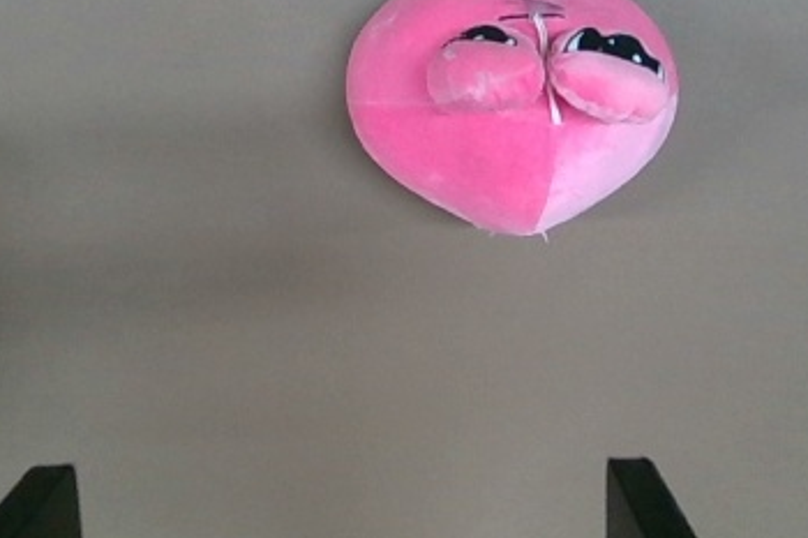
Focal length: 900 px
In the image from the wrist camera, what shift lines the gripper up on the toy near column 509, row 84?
5.8 cm to the right, 6.2 cm up
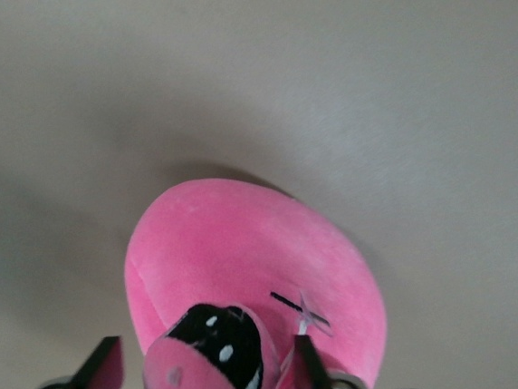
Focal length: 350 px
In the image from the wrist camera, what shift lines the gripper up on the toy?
1.4 cm to the right, 3.5 cm up
